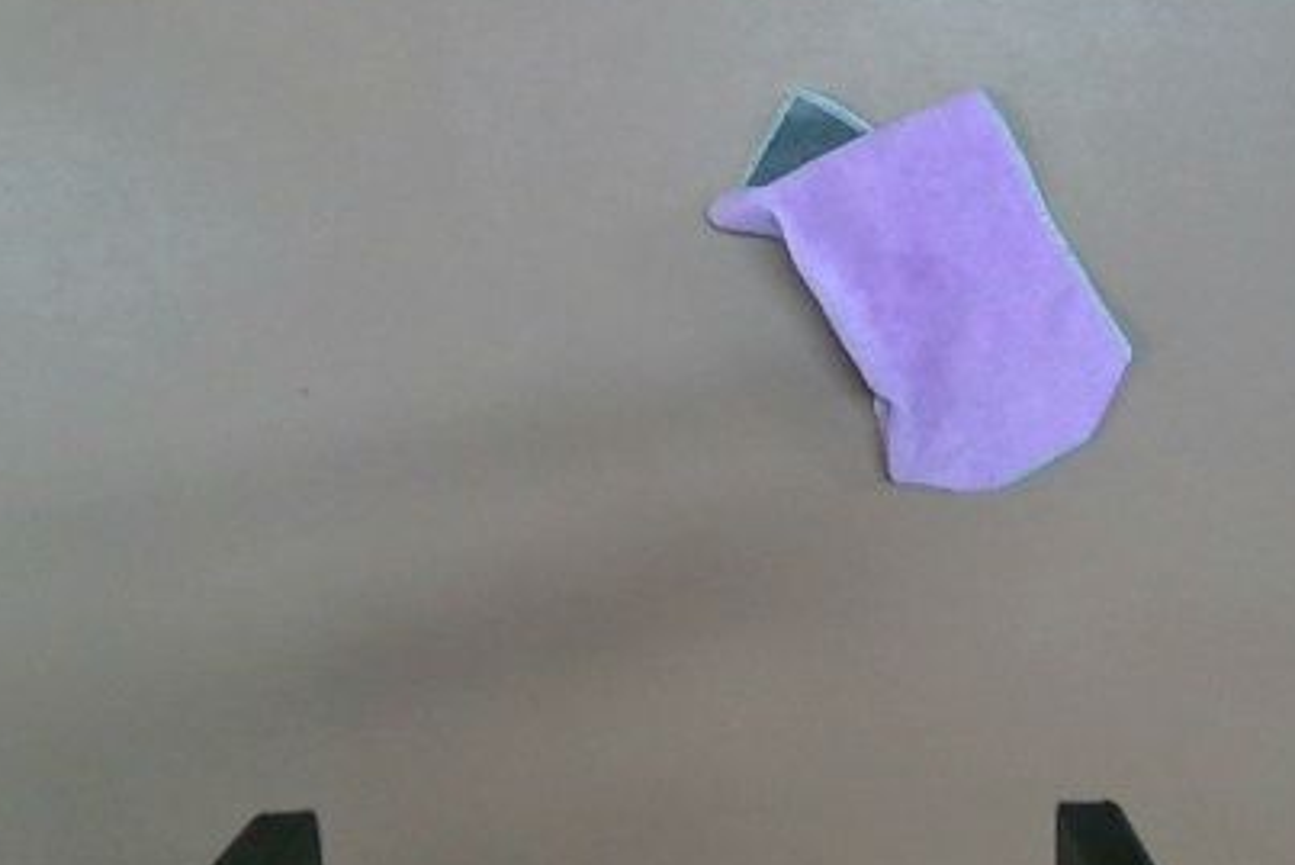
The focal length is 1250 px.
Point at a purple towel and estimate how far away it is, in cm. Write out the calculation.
Pixel: (946, 278)
Opposite edges: (806, 97), (1057, 456)
Apparent span = √((1057 - 806)² + (456 - 97)²) = 438 px
True span ≈ 21.6 cm
Depth = focal length × true span / apparent span = 1250 × 21.6 / 438 = 61.6 cm
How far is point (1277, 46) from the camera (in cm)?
59.2
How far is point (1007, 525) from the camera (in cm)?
63.2
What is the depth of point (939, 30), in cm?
59.7
